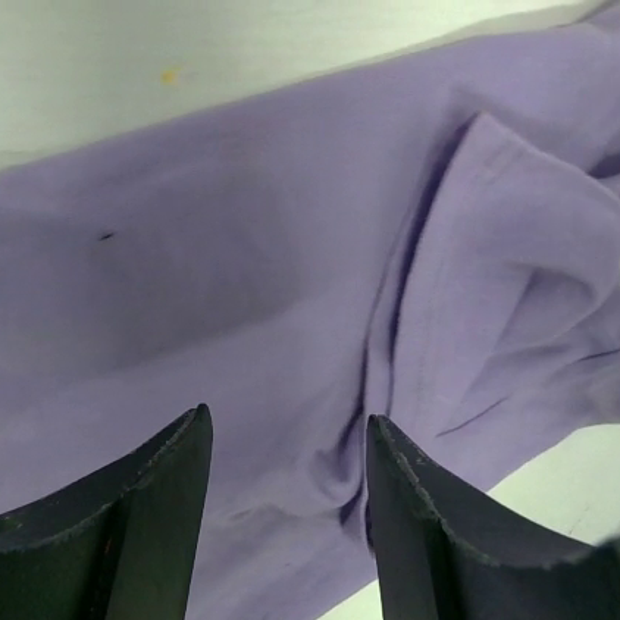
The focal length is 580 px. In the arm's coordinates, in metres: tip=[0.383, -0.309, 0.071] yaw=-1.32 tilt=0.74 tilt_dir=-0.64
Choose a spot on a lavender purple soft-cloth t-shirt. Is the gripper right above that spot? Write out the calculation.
Lavender purple soft-cloth t-shirt: pixel (393, 235)
Where the gripper would land: (200, 353)
Gap right in the image ≈ 0.079 m
Gap up in the image ≈ 0.028 m
Image right, in the arm's axes = (cos(yaw), sin(yaw)) = (cos(-1.32), sin(-1.32)) = (0.248, -0.969)
Image up, in the arm's axes = (-sin(yaw), cos(yaw)) = (0.969, 0.248)
Move = gap right * image right + gap up * image up = 0.079 * (0.248, -0.969) + 0.028 * (0.969, 0.248) = (0.047, -0.070) m
Goal = tip + move = (0.383, -0.309) + (0.047, -0.070) = (0.430, -0.379) m
Distance to move = sqrt(0.047^2 + (-0.070)^2) = 0.084 m
Lined up (within 0.02 m)? 0.084 >= 0.02, so no
